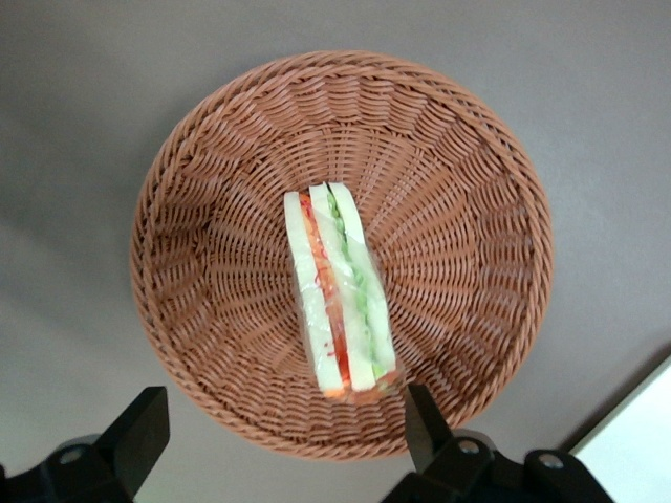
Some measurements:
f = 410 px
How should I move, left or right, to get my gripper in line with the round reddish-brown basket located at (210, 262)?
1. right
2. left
2
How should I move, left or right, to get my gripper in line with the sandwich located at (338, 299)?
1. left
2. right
2
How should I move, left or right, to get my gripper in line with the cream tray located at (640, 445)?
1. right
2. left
1
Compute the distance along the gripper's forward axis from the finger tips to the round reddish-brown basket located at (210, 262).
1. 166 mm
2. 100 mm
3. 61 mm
1
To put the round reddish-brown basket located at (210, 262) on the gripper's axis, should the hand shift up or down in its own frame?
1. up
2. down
1
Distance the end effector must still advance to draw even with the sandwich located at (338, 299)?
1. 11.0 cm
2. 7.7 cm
2
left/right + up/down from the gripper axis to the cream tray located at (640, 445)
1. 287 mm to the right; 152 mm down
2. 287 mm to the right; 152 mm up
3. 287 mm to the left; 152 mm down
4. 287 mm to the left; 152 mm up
1
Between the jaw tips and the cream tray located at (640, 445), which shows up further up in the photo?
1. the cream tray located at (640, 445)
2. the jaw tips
2
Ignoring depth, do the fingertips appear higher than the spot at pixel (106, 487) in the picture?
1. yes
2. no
1
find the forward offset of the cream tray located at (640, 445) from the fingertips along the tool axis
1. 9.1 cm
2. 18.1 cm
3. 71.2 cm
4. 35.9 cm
2
